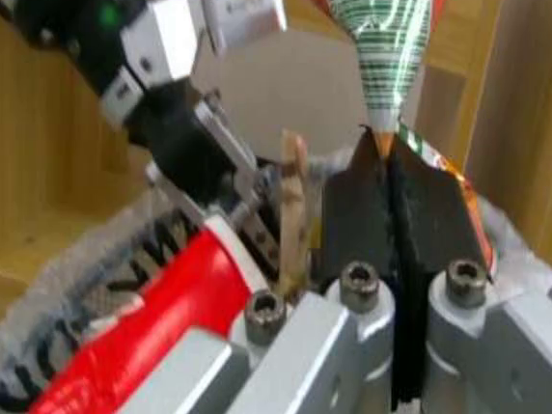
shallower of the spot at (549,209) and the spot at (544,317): The spot at (544,317)
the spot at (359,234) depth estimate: 10.8 cm
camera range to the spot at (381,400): 9.5 cm
